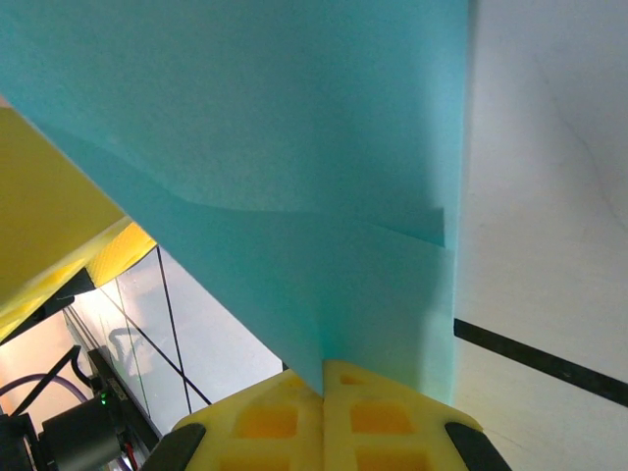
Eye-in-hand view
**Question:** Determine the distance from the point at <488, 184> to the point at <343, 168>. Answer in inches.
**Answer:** 1.0 inches

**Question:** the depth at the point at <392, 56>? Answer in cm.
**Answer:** 6.3 centimeters

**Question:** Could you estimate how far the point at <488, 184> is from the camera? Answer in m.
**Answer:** 0.063 meters

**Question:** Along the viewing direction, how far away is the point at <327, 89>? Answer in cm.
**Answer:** 6.5 centimeters

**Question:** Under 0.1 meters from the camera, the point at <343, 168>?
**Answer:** yes

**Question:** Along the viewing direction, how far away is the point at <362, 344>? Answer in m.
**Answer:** 0.090 meters

